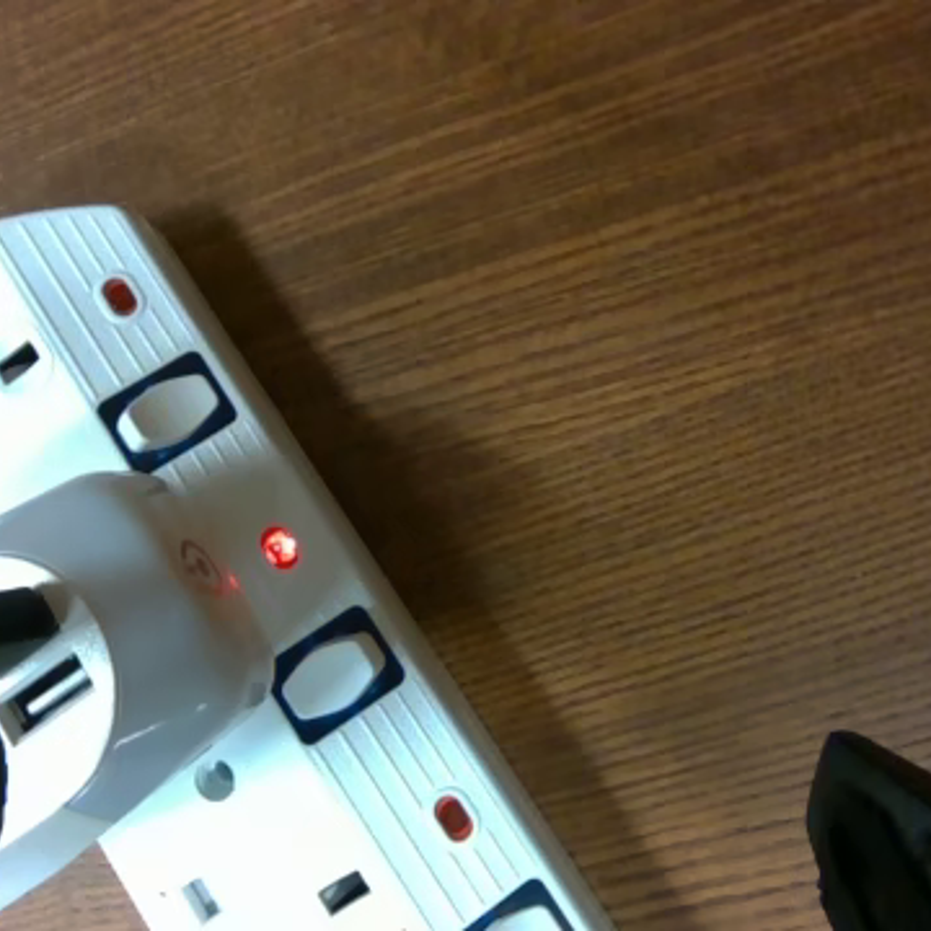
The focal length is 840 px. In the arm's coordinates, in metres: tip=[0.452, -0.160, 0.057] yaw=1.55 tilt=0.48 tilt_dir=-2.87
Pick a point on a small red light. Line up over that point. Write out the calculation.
Small red light: pixel (280, 552)
Spot straight below the gripper: (460, 658)
Offset right in the picture ~ -0.030 m
Offset up in the picture ~ 0.021 m
Picture right, in the arm's axes = (cos(yaw), sin(yaw)) = (cos(1.55), sin(1.55)) = (0.021, 1.000)
Picture up, in the arm's axes = (-sin(yaw), cos(yaw)) = (-1.000, 0.021)
Move = offset right * picture right + offset up * picture up = -0.030 * (0.021, 1.000) + 0.021 * (-1.000, 0.021) = (-0.022, -0.030) m
Goal = tip + move = (0.452, -0.160) + (-0.022, -0.030) = (0.430, -0.190) m
Distance to move = sqrt((-0.022)**2 + (-0.030)**2) = 0.037 m
Already lined up (within 0.02 m)? 0.037 >= 0.02, so no
